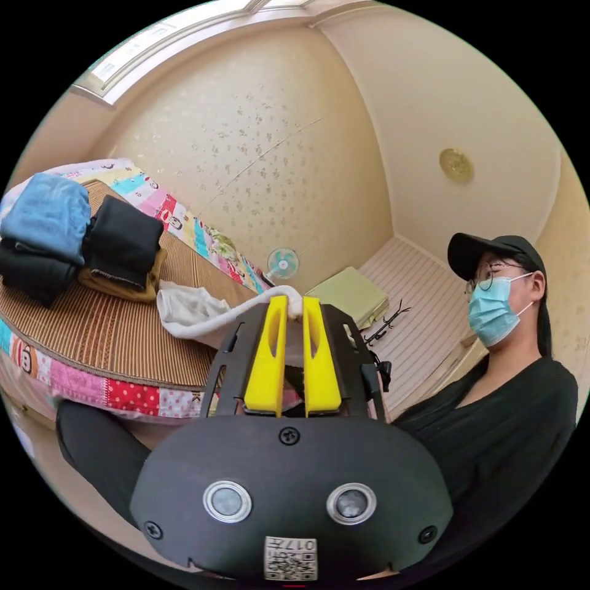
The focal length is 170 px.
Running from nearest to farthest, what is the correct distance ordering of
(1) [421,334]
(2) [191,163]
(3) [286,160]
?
(2) [191,163] < (3) [286,160] < (1) [421,334]

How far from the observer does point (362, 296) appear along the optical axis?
257.7cm

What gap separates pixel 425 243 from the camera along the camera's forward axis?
2.409m

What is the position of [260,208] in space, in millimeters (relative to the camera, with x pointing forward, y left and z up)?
(1644, 404, 953)

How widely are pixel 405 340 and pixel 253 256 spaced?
244.3 cm

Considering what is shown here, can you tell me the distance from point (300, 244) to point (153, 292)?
1969 mm

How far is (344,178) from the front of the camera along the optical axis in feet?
6.044

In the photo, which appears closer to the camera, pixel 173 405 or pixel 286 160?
pixel 173 405

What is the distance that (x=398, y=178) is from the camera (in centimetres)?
188.6

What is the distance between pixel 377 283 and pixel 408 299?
0.605m

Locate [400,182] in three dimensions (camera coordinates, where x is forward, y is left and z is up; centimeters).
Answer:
(191.3, -147.2, 170.4)

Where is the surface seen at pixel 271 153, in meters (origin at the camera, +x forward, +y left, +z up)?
(1.328, 0.263, 1.426)

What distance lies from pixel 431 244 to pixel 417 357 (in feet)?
6.017

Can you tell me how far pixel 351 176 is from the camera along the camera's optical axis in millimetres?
1864

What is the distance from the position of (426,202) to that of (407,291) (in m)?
1.425

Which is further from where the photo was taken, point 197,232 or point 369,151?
point 369,151

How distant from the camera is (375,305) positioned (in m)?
2.478

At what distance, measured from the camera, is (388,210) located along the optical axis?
2573 millimetres

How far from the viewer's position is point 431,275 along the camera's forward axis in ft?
8.023

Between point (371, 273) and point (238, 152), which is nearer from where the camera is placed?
point (238, 152)

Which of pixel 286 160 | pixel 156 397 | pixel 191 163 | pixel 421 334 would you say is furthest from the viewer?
pixel 421 334

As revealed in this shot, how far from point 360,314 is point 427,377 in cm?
140.9

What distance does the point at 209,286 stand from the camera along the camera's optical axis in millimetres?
812
